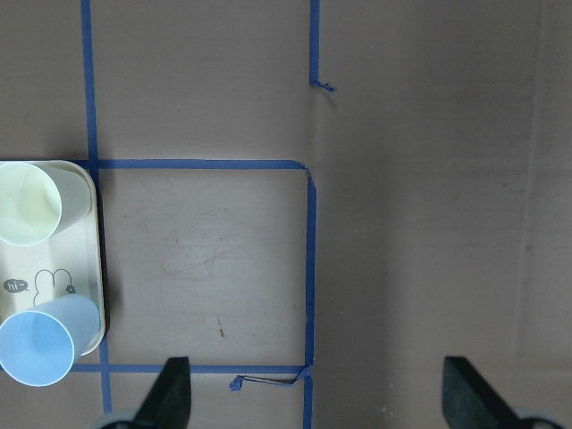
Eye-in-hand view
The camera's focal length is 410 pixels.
1. Horizontally speaking, would a leftward step take the gripper toward the cup? Yes or no?
yes
2. If a person nudged the tray at 54,268 into line with the gripper, toward which side of the image would they nudge it?
right
3. In the wrist camera image, which vertical direction is the tray at 54,268 from the cup? Reply with down or up.
up
4. Along the gripper's pointing axis, does a displacement of 23 in bring the fingertips beyond the plane level with the tray at 54,268? Yes or no?
yes
